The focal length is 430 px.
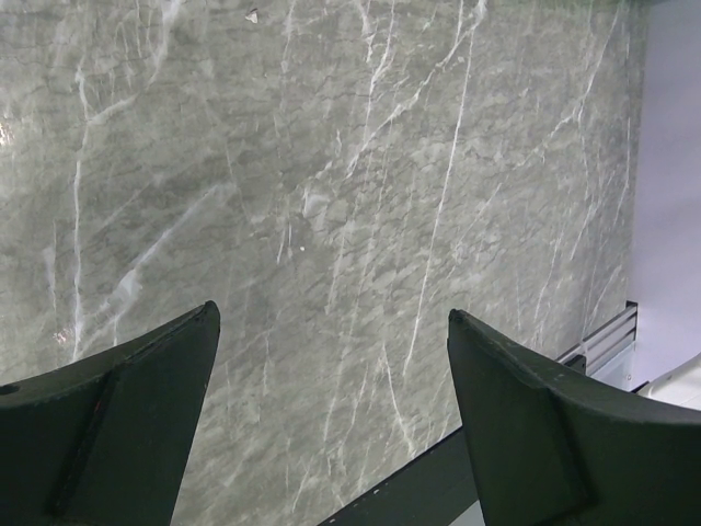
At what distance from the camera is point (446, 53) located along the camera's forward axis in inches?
14.86

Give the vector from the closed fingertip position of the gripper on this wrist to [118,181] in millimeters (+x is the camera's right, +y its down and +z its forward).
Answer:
(-127, -67, 97)

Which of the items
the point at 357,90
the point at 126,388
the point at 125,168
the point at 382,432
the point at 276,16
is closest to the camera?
the point at 126,388

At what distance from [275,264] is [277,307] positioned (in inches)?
1.30

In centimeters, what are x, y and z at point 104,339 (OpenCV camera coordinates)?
(-14.7, 4.4, 25.6)

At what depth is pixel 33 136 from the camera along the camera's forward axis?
21.9 cm

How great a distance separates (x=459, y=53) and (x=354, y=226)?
0.190 meters

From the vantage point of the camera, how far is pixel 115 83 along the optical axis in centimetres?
23.7

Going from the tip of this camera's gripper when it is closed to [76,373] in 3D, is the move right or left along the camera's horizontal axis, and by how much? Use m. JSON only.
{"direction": "left", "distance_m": 0.049}

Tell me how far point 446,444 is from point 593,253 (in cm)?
35.0

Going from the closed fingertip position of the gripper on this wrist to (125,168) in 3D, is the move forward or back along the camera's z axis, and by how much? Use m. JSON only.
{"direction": "forward", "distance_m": 0.097}

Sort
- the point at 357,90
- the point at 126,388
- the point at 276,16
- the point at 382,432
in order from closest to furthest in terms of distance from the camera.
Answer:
1. the point at 126,388
2. the point at 276,16
3. the point at 357,90
4. the point at 382,432

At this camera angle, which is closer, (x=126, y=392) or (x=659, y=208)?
(x=126, y=392)

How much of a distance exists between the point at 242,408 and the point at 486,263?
29.2 centimetres

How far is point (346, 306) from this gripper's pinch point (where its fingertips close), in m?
0.213

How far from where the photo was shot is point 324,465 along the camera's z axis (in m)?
0.378

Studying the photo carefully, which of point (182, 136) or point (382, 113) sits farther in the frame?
point (382, 113)

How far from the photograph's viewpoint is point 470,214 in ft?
1.424

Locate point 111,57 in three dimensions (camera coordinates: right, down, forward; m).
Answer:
(-0.131, -0.115, 0.233)

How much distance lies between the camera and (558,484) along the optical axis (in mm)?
71

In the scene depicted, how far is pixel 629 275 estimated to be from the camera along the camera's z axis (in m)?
0.699

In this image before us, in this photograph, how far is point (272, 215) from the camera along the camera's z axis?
0.306 meters

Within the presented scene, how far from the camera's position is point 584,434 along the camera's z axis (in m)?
0.063

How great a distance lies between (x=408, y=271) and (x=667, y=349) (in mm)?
606

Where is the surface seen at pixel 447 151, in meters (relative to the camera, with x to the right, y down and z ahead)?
(0.092, -0.106, 0.399)

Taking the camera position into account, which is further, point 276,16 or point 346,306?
point 346,306

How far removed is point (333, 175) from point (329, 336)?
0.131 meters
